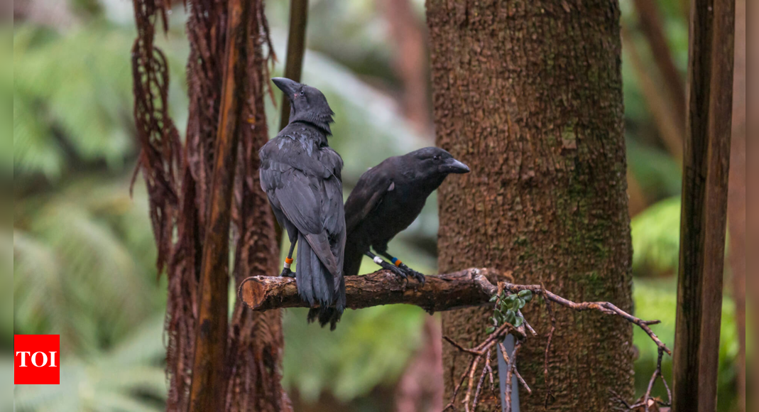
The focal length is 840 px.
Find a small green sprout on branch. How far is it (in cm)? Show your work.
Position in the image: (508, 309)
Edges: (486, 332), (527, 290)
Size in the image = √((527 - 486)² + (332 - 290)²) = 59 px
Actual size ≈ 10.0 cm
Distance = focal length × actual size / size in the image = 840 × 10.0 / 59 = 142.4 cm
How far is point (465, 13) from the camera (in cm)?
190.9
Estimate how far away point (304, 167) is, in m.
1.679
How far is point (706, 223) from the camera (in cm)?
141.4
